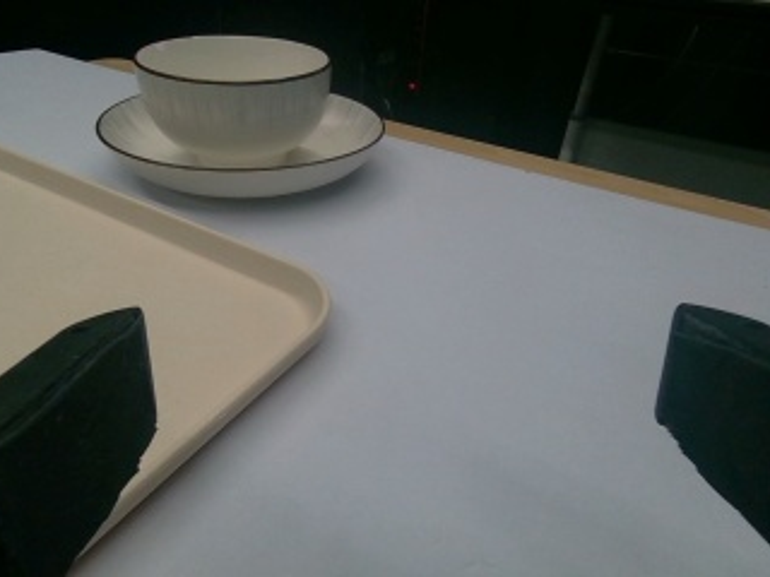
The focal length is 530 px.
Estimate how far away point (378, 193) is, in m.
0.330
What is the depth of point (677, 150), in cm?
151.5
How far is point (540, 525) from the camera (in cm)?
14.9
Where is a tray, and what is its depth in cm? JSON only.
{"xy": [3, 248], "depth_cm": 24.8}
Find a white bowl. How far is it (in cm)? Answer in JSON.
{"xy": [237, 90], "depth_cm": 26.4}
